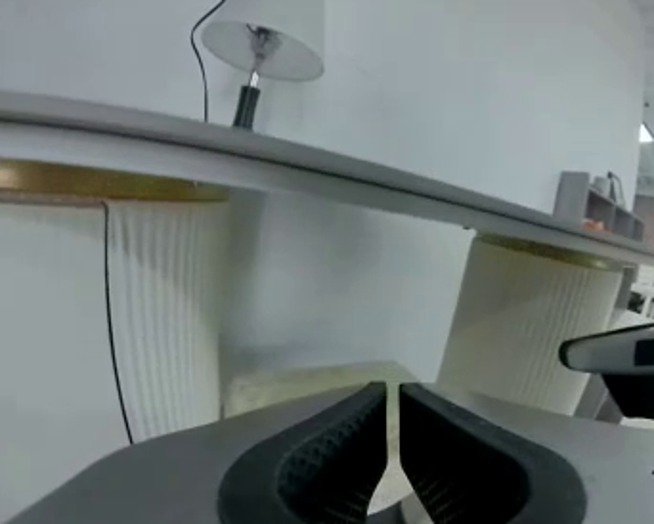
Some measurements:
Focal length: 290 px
**Which is farther away in this picture, the table lamp at 262,44 or the point at 350,152? (Use 'none' if it's out of view.)**
the point at 350,152

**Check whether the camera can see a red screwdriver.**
no

